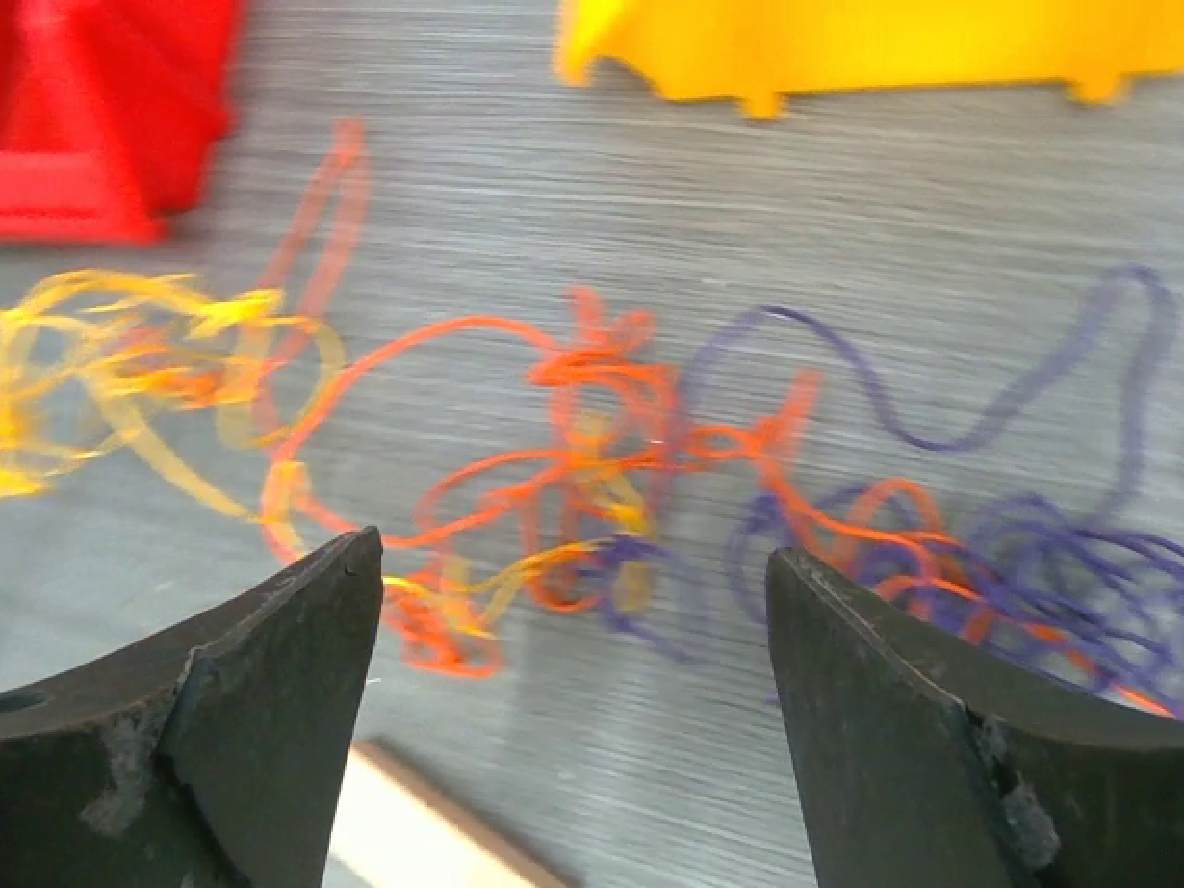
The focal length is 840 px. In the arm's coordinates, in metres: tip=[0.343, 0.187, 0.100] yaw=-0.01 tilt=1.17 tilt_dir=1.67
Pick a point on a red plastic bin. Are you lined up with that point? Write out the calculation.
Red plastic bin: at (18, 120)
Spot straight below the gripper: (656, 609)
Error right in the picture ≈ -0.252 m
Error up in the picture ≈ 0.198 m
Picture right, in the arm's axes = (cos(yaw), sin(yaw)) = (cos(-0.01), sin(-0.01)) = (1.000, -0.010)
Picture up, in the arm's axes = (-sin(yaw), cos(yaw)) = (0.010, 1.000)
Move = error right * picture right + error up * picture up = -0.252 * (1.000, -0.010) + 0.198 * (0.010, 1.000) = (-0.250, 0.201) m
New position = tip + move = (0.343, 0.187) + (-0.250, 0.201) = (0.093, 0.388) m
Distance to move = sqrt((-0.250)^2 + 0.201^2) = 0.321 m
Lined up (within 0.02 m)? 0.321 >= 0.02, so no
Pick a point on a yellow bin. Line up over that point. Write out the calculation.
Yellow bin: at (715, 49)
Spot straight below the gripper: (656, 609)
Error right in the picture ≈ 0.027 m
Error up in the picture ≈ 0.147 m
Picture right, in the arm's axes = (cos(yaw), sin(yaw)) = (cos(-0.01), sin(-0.01)) = (1.000, -0.010)
Picture up, in the arm's axes = (-sin(yaw), cos(yaw)) = (0.010, 1.000)
Move = error right * picture right + error up * picture up = 0.027 * (1.000, -0.010) + 0.147 * (0.010, 1.000) = (0.028, 0.147) m
New position = tip + move = (0.343, 0.187) + (0.028, 0.147) = (0.371, 0.334) m
Distance to move = sqrt(0.028^2 + 0.147^2) = 0.150 m
Lined up before moving (within 0.02 m)? 0.150 >= 0.02, so no
